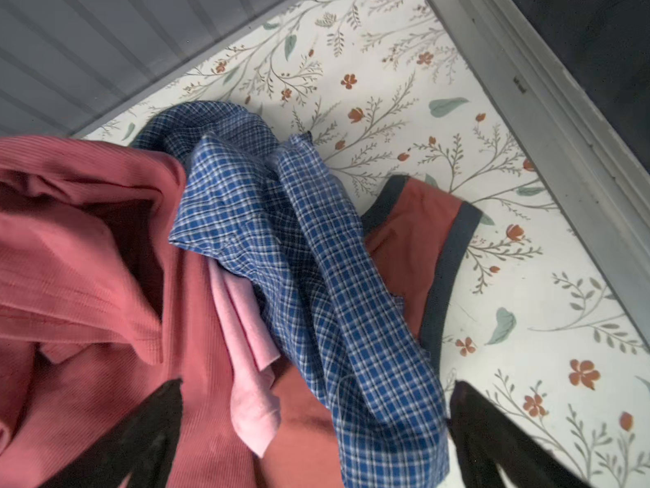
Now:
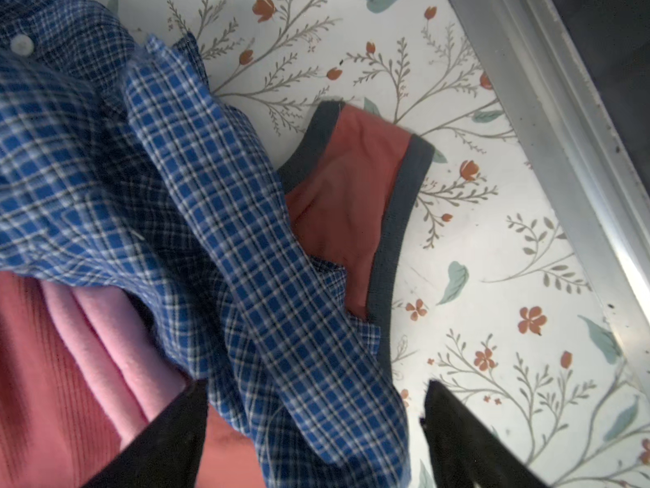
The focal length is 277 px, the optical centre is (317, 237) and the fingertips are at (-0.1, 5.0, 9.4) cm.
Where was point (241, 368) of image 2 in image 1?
[324, 340]
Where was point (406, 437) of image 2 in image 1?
[443, 412]
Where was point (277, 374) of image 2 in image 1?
[350, 341]
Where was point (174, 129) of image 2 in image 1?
[305, 184]
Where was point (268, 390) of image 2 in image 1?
[340, 360]
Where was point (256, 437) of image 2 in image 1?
[330, 388]
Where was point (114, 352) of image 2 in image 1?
[243, 318]
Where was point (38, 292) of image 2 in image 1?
[208, 273]
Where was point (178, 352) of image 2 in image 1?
[285, 320]
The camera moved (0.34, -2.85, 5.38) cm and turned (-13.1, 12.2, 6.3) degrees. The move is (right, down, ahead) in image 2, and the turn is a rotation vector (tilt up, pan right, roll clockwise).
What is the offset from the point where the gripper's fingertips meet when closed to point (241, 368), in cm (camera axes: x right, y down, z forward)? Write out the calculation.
Match in image 1: (324, 340)
Lens distortion: small
Corrected for the turn = (324, 340) rotated by (13.1, -12.2, -6.3) degrees = (273, 275)
Parallax in y = 275 - 368 = -93 px
Pixels from centre = 275 - 237 = 38 px
Depth = (focal length * move down - pixels from centre * move ahead) / parallax = (277 * (-2.85) - 38 * 5.38) / (-93) = (-789.45 - 204.44) / (-93) = -993.89 / (-93) = 10.7 cm
Right of the camera: about -2.9 cm
Down from the camera: about 4.7 cm
Offset = (right, down, depth) - fingertips = (-2.9, 4.7, 10.7) - (-0.1, 5.0, 9.4) = (-2.8, -0.3, 1.3) cm
Would the fingertips close on that exact spot? maybe
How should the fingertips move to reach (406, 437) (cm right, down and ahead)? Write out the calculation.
Match in image 1: (443, 412)
Lens distortion: small
Corrected for the turn = (443, 412) rotated by (13.1, -12.2, -6.3) degrees = (381, 316)
Parallax in y = 316 - 437 = -121 px
Pixels from centre = 316 - 237 = 79 px
Depth = (focal length * move down - pixels from centre * move ahead) / parallax = (277 * (-2.85) - 79 * 5.38) / (-121) = (-789.45 - 425.02) / (-121) = -1214.47 / (-121) = 10.0 cm
Right of the camera: about 3.2 cm
Down from the camera: about 6.8 cm
Offset = (right, down, depth) - fingertips = (3.2, 6.8, 10.0) - (-0.1, 5.0, 9.4) = (3.3, 1.8, 0.6) cm
Would the fingertips close on that exact spot? maybe
